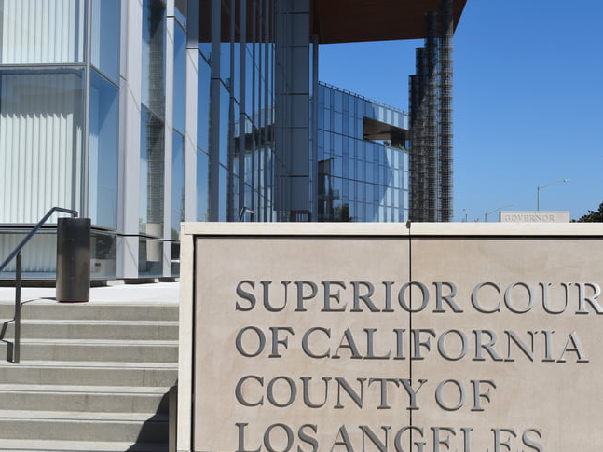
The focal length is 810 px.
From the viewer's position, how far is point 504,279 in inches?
201

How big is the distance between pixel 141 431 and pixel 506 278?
341 cm

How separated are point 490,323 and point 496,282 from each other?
258 mm

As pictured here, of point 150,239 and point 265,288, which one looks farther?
point 150,239

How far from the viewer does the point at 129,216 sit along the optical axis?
49.7 ft

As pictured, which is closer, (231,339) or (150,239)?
(231,339)

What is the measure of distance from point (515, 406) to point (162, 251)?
41.6ft

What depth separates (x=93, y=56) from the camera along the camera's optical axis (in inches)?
542

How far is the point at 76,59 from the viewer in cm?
1358

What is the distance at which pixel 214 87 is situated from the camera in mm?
21001

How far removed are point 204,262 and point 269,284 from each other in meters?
0.45

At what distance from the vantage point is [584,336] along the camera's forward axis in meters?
5.06

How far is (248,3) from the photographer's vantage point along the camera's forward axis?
88.8 ft

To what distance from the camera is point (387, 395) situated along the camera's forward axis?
511 cm

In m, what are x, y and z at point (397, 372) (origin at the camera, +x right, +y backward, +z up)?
(0.60, -5.11, -0.92)

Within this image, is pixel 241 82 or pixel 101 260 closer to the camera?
pixel 101 260

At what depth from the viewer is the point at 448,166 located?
52785 millimetres

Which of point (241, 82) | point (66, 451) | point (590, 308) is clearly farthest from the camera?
point (241, 82)

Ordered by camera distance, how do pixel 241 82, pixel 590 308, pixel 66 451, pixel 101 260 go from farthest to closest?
pixel 241 82 → pixel 101 260 → pixel 66 451 → pixel 590 308

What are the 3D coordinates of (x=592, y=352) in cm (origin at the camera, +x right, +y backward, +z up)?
(179, -504, -78)

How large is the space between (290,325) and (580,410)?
1.85 m

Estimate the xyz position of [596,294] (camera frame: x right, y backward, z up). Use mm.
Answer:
(1828, -5060, -421)

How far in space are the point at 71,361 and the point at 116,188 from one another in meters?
7.20
